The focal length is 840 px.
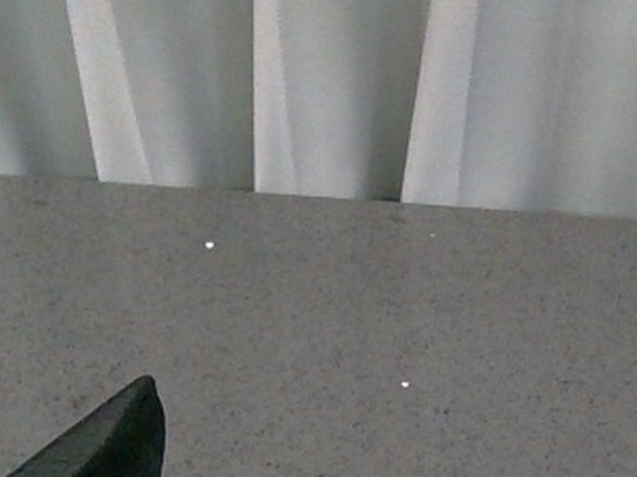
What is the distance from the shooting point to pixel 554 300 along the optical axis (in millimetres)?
551

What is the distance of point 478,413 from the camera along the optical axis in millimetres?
467

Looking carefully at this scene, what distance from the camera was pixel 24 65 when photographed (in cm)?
68.2

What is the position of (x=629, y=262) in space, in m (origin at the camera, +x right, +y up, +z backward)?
(0.226, -0.018, -0.586)

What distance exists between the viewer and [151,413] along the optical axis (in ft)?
0.327

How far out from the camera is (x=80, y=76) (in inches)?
25.42

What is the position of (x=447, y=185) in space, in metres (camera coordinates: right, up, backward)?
(0.102, 0.042, -0.650)

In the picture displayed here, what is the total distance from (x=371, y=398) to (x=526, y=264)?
17.6 cm

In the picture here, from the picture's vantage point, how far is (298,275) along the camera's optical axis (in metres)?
0.591

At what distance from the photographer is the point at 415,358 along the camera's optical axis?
50.8 cm

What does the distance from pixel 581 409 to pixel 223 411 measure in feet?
0.665

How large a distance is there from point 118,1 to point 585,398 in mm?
404

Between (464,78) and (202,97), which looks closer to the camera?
(464,78)

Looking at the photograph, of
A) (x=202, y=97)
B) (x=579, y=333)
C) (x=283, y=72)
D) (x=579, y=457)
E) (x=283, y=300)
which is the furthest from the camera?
(x=202, y=97)

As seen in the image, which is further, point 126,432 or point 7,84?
point 7,84

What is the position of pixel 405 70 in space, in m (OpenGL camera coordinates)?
(0.067, 0.128, -0.631)

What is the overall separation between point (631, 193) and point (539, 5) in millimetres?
181

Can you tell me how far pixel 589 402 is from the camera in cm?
46.8

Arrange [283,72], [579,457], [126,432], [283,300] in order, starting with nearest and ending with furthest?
[126,432]
[579,457]
[283,300]
[283,72]

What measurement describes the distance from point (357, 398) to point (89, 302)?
20.0cm

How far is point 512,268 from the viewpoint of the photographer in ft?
1.917

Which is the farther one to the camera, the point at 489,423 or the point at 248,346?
the point at 248,346

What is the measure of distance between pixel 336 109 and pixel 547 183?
177mm
